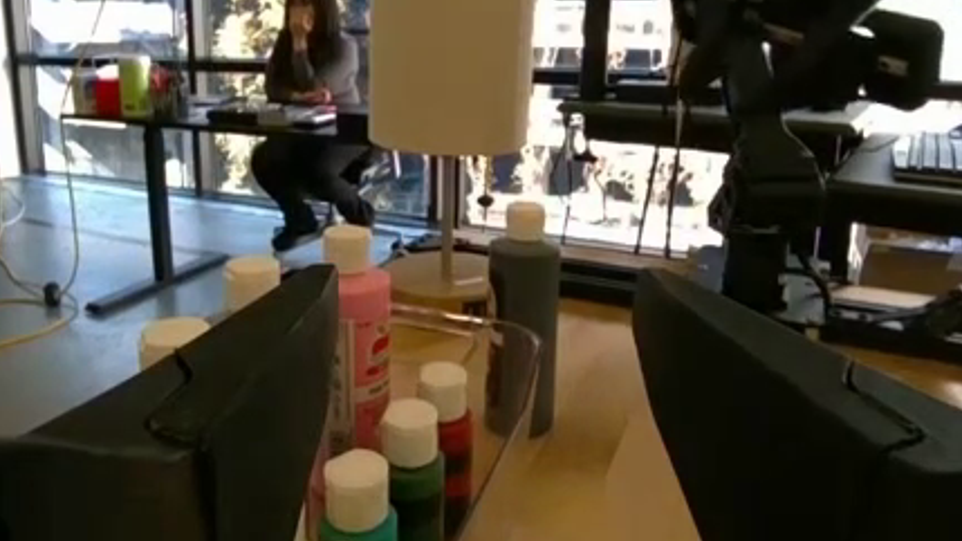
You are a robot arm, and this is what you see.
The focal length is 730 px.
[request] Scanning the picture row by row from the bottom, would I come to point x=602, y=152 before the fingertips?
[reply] Nope.
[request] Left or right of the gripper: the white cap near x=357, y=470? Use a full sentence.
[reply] In the photo, the white cap near x=357, y=470 is found to the left of the gripper.
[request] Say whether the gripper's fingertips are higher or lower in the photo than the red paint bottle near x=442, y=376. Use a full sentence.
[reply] In the photo, the gripper's fingertips appear higher than the red paint bottle near x=442, y=376.
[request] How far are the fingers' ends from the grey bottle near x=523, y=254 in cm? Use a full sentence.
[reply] The Euclidean distance from the gripper fingertips to the grey bottle near x=523, y=254 is 38.2 cm.
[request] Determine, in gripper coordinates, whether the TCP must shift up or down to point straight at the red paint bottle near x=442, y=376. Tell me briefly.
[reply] It's down.
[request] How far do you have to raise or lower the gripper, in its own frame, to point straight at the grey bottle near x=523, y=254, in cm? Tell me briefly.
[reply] Move the gripper 16.2 cm down.
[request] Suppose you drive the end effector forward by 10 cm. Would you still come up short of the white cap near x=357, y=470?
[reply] Yep
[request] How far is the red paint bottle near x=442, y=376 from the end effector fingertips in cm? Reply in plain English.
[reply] Straight-line range from the fingertips to the red paint bottle near x=442, y=376: 28.7 cm.
